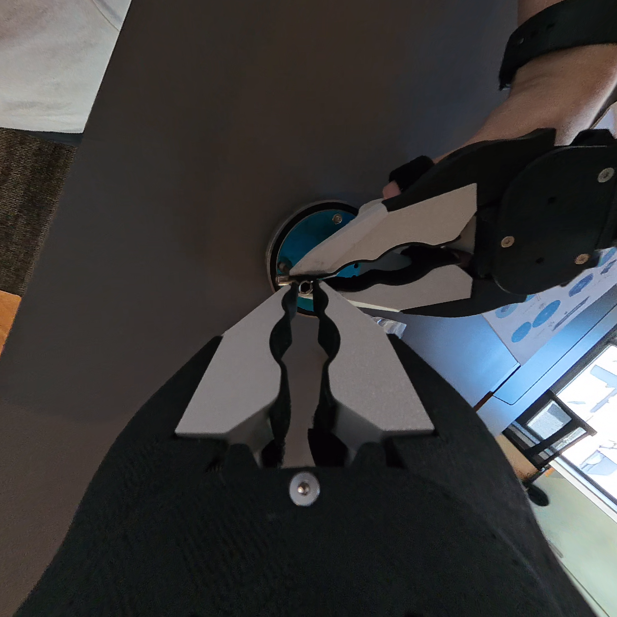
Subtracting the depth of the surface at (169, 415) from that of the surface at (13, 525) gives 18.1 centimeters.
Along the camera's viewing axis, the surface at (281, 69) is 15.7 centimeters out.
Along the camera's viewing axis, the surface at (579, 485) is 204.5 centimeters out.
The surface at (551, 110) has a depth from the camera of 13.7 centimeters.
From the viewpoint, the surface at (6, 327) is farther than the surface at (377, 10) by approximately 100.2 centimeters.
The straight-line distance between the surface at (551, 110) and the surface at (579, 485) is 315.2 centimeters.
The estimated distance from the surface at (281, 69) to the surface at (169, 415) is 19.6 centimeters.
